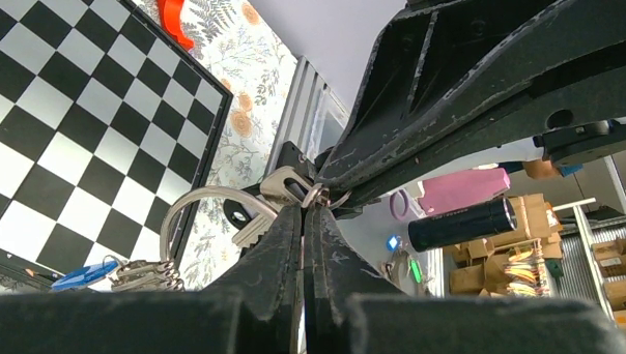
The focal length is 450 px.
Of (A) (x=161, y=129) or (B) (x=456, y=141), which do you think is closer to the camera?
(B) (x=456, y=141)

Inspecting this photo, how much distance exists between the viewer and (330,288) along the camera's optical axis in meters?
0.079

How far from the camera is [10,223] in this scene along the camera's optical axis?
1.082ft

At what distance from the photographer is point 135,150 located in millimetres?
437

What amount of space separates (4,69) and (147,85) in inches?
5.47

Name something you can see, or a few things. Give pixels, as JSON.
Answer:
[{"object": "keyring", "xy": [198, 202]}, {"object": "black-headed key", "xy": [235, 215]}, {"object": "blue-headed key", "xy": [86, 271]}]

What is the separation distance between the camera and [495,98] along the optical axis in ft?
0.460

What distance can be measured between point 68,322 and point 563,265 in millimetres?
4531

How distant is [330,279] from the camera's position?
0.083 meters

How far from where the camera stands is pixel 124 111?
44.1 centimetres

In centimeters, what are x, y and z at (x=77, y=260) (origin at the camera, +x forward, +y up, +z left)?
(36.1, -6.7, 19.0)

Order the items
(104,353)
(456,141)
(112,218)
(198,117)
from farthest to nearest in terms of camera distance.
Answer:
(198,117)
(112,218)
(456,141)
(104,353)

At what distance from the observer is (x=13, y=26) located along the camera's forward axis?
1.223 feet

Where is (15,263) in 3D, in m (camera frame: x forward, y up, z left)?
(0.325, -0.063, 0.217)

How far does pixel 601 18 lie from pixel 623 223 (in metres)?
4.504

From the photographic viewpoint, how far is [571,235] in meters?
4.003

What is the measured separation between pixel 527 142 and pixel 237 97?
14.88 inches

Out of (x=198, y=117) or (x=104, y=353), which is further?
(x=198, y=117)
